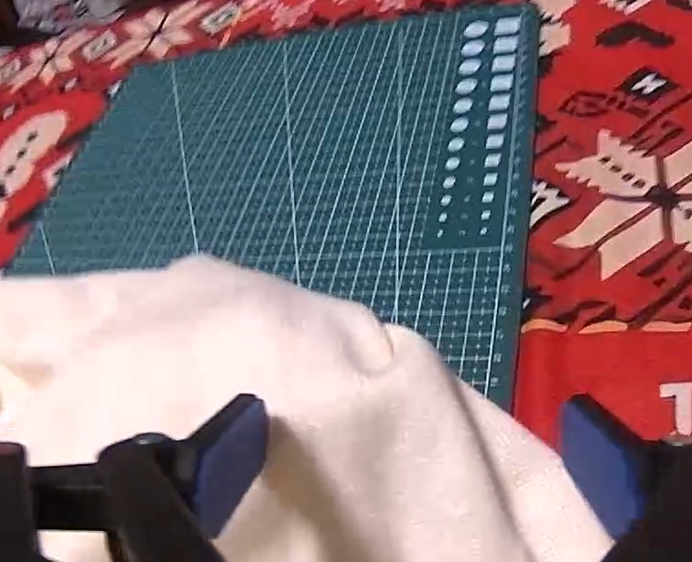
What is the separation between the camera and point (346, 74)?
0.385 m

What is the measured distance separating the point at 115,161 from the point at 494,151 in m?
0.237

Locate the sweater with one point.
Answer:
[147, 373]

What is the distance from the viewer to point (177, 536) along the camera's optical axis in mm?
71

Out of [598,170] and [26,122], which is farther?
[26,122]

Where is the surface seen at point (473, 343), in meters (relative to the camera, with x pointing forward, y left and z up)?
(0.247, -0.046, -0.023)

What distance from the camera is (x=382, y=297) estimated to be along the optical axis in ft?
0.899

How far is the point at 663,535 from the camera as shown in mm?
66

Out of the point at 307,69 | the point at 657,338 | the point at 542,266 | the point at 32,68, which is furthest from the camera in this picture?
the point at 32,68

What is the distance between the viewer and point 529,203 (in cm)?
27.9

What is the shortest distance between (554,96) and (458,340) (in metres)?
0.145

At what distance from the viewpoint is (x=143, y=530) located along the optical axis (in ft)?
0.237

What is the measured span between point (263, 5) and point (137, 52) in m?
0.109

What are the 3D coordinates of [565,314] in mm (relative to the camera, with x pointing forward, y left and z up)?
(242, -80, -13)

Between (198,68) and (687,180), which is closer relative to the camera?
(687,180)

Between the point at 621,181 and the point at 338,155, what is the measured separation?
0.140 meters

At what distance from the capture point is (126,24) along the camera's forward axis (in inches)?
21.75

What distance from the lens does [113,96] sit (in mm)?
472
